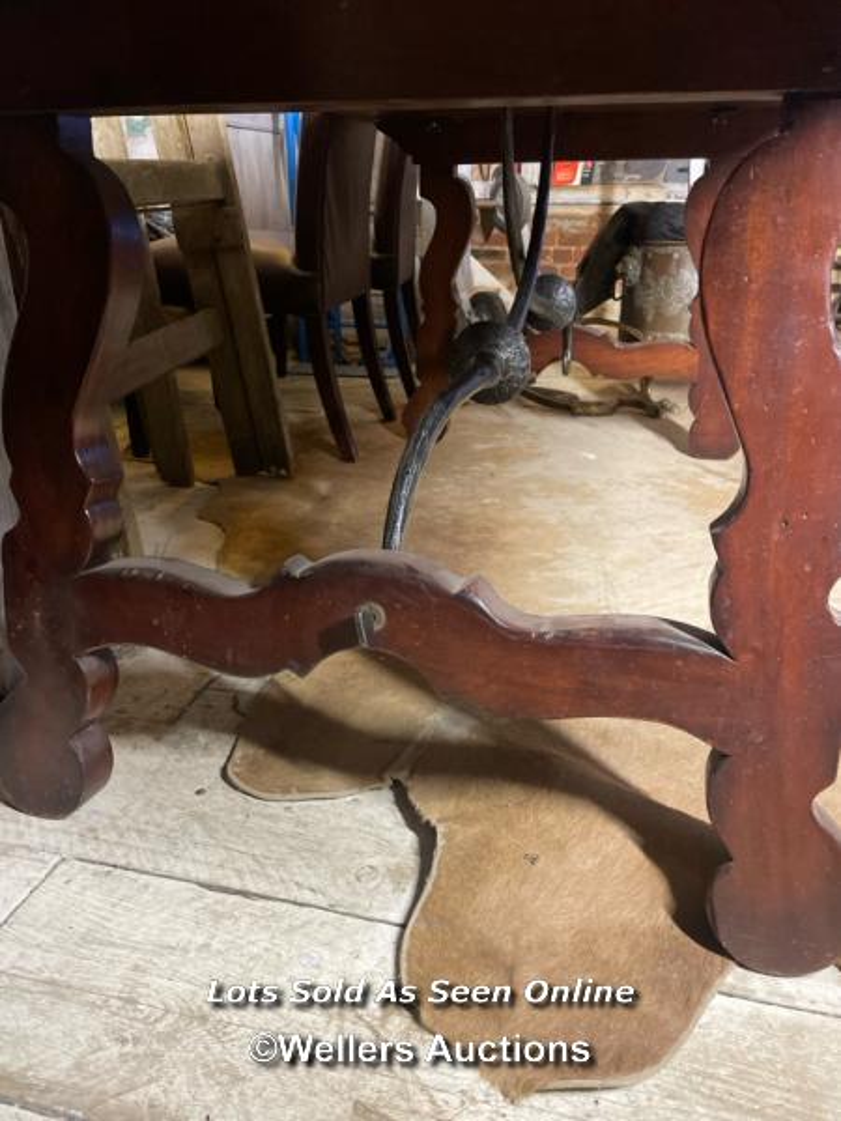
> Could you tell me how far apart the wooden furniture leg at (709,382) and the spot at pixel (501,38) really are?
Around 1.4 m.
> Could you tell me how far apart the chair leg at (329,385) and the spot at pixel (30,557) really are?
Around 1.3 m.
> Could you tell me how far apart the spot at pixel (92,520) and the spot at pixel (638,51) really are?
Around 0.9 m.
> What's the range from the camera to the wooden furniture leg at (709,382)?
Around 3.0 m.
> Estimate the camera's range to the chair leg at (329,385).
Around 3.2 m.
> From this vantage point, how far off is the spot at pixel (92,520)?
Around 1.9 m.
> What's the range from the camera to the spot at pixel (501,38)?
Around 1.7 m.
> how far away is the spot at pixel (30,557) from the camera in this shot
Around 1.9 m.
